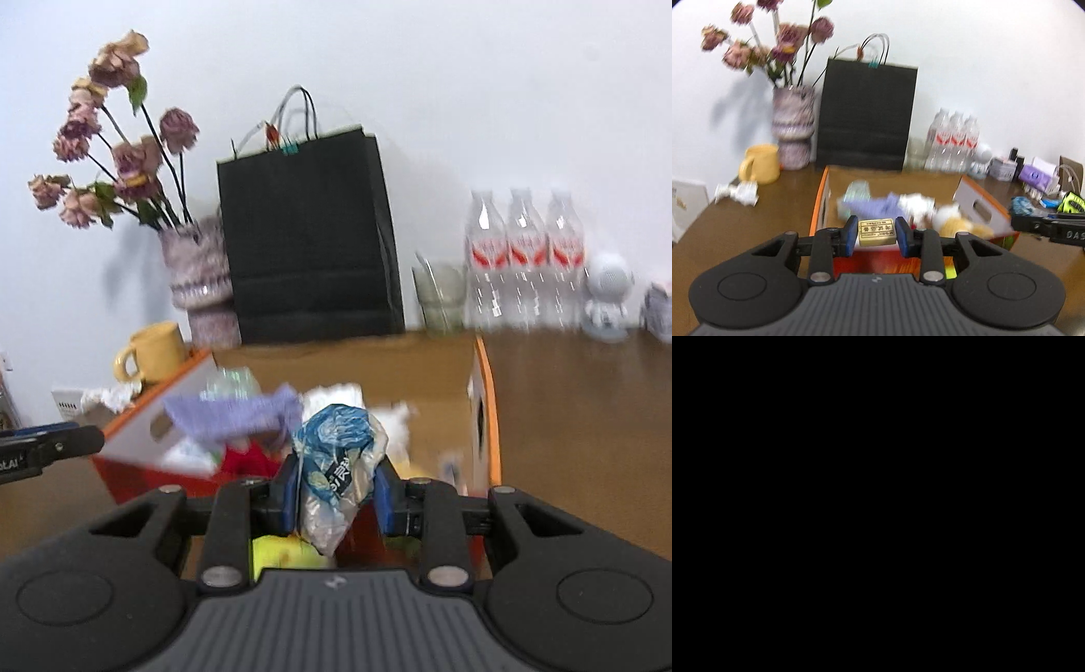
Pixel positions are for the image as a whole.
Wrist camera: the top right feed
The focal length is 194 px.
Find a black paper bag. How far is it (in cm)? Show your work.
Position in the image: (865, 116)
Endpoints: (819, 112), (910, 122)
Span in pixels = √((910 − 819)² + (122 − 112)²) = 92 px
Actual span ≈ 25.1 cm
Distance = focal length × actual span ÷ span in pixels = 194 × 25.1 ÷ 92 = 52.9 cm
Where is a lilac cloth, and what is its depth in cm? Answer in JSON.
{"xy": [876, 204], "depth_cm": 34.0}
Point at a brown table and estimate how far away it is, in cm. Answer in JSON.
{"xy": [749, 227], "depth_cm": 28.2}
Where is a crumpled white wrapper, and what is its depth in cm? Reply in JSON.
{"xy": [740, 193], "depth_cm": 34.6}
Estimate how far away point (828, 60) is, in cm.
44.5
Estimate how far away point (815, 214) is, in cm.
24.2
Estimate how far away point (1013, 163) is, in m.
0.687
